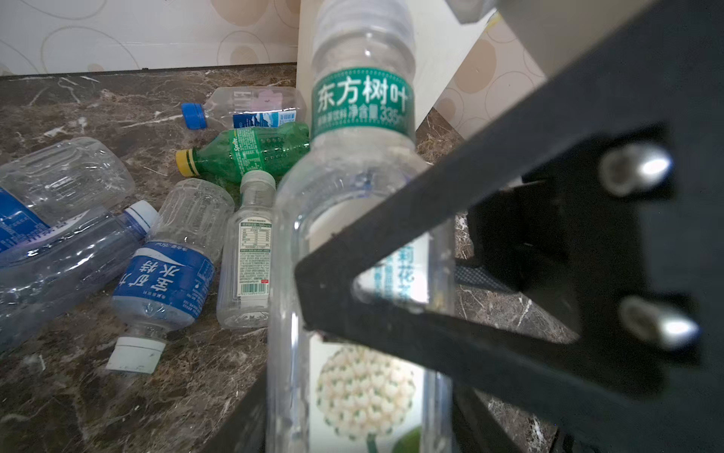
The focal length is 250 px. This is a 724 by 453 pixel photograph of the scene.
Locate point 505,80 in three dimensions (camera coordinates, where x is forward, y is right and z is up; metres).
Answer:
(0.570, 0.329, 0.306)

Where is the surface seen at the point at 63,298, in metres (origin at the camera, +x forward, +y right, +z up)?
(0.200, -0.235, -0.053)

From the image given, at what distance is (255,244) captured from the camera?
24.4 centimetres

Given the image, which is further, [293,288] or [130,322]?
[130,322]

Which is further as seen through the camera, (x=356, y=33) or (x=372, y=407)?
(x=356, y=33)

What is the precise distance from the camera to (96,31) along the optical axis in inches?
14.02

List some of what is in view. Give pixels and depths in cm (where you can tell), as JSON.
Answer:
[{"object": "green Sprite bottle", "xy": [251, 153], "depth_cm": 30.6}, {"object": "clear plastic bottle", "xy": [364, 176]}]

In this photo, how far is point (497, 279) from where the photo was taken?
12.1cm

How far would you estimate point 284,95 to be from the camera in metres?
0.387

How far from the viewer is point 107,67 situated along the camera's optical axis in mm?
386

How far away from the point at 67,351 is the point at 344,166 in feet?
0.969

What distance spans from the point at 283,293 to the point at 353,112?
0.180 ft

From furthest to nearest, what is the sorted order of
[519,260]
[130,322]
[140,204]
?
[140,204], [130,322], [519,260]

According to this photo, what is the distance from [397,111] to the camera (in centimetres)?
8.3

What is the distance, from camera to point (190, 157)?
0.991 feet

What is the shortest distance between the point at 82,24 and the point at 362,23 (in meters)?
0.497

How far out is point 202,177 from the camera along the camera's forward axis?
0.323m

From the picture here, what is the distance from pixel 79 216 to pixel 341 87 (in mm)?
269
